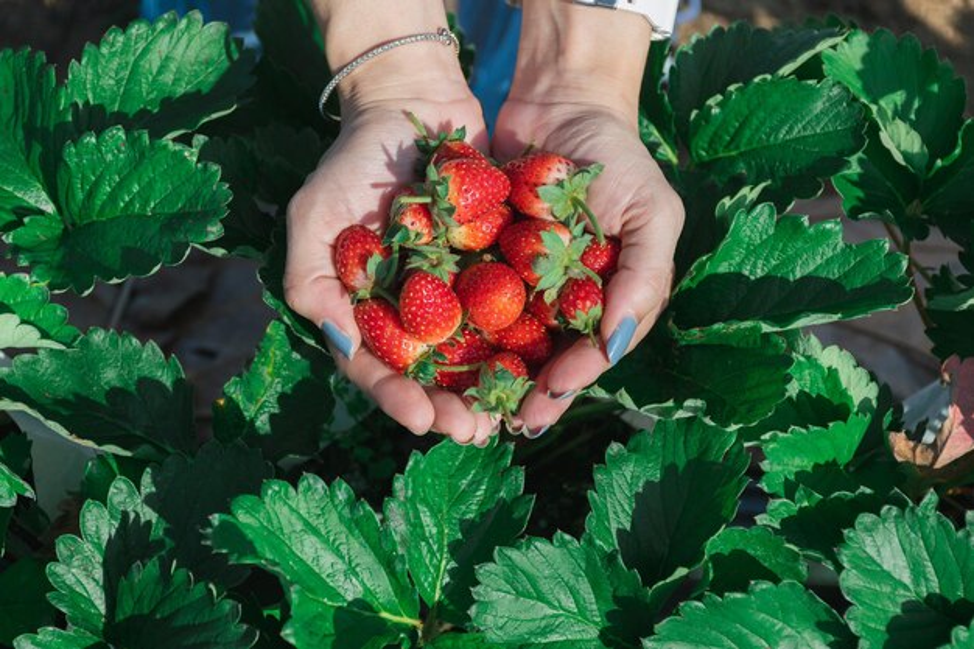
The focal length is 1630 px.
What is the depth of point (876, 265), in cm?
63.8
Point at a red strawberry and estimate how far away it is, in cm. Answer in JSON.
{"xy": [467, 189], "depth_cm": 67.4}
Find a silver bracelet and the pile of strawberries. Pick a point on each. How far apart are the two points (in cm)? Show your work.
Silver bracelet: pixel (381, 50), depth ≈ 74.5 cm
Pile of strawberries: pixel (478, 271), depth ≈ 68.3 cm
Gap in the image plane ≈ 11.2 cm
Depth gap = 74.5 − 68.3 = 6.2 cm
Distance = √(gap in the image plane² + depth gap²) = √(11.2² + 6.2²) = 12.8 cm
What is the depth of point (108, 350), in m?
0.66
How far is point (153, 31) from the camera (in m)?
0.70
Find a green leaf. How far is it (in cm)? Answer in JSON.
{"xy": [784, 279], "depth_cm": 64.3}
